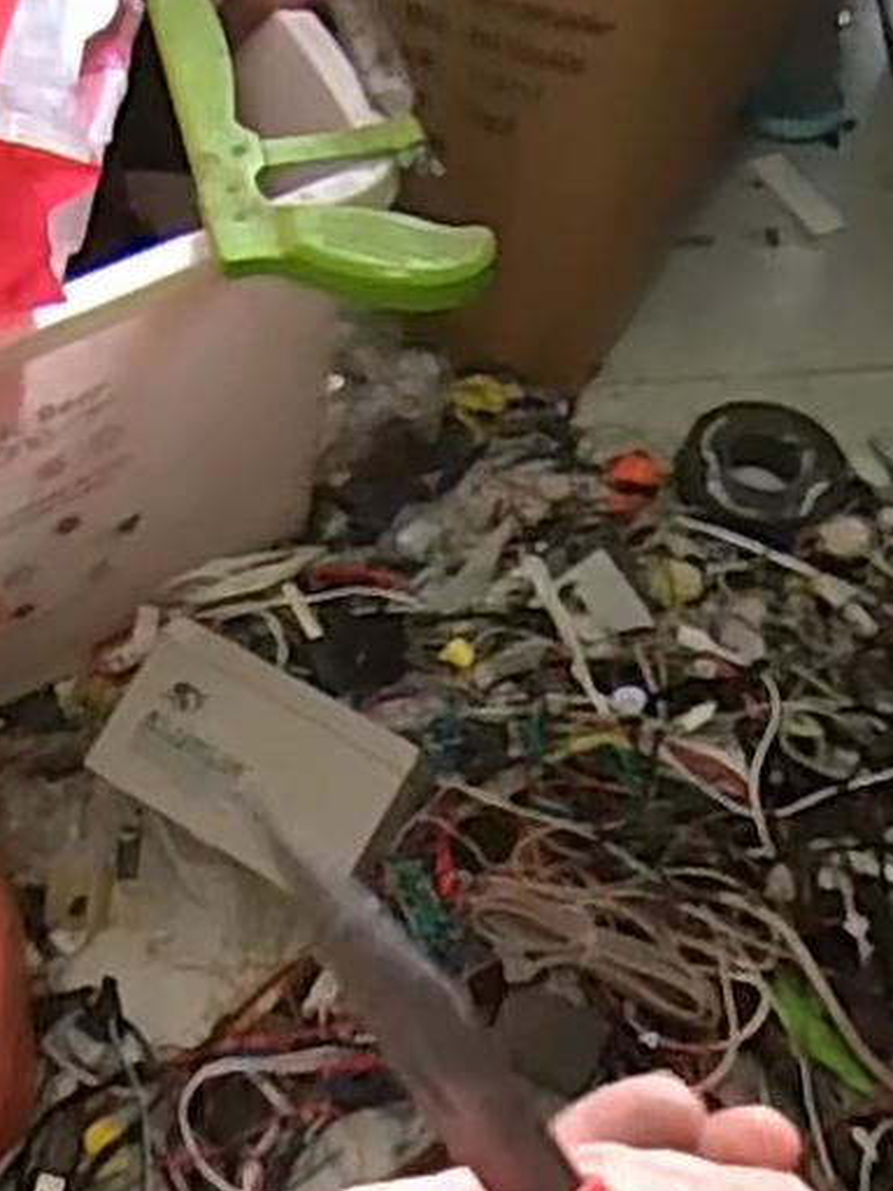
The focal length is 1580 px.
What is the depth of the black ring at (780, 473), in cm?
97.1
